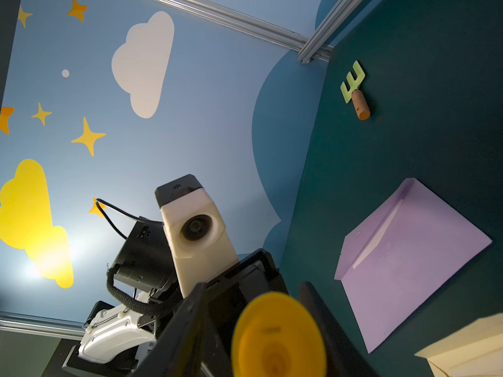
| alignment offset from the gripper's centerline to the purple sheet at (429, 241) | 21.8 cm right and 9.4 cm down |
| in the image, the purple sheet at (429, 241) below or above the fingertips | above |
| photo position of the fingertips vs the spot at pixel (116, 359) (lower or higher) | higher |
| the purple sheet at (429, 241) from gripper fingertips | 27.4 cm |
